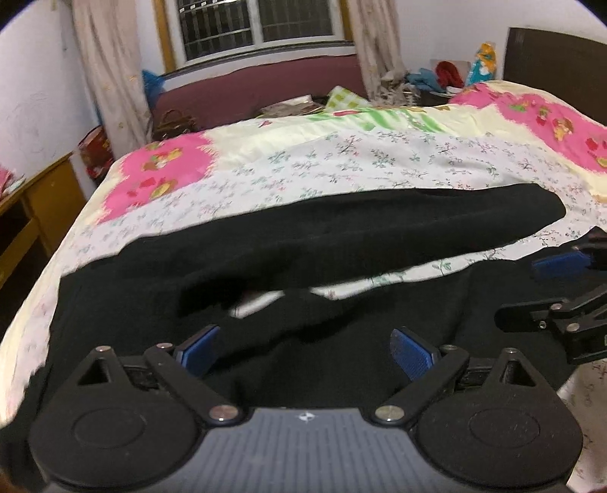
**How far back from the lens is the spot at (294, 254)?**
259 millimetres

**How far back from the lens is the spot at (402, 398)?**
63 millimetres

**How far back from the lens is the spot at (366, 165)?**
472 millimetres

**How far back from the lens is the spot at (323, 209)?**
337 millimetres

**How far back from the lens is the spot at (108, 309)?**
248 millimetres

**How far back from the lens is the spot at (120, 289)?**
271 millimetres

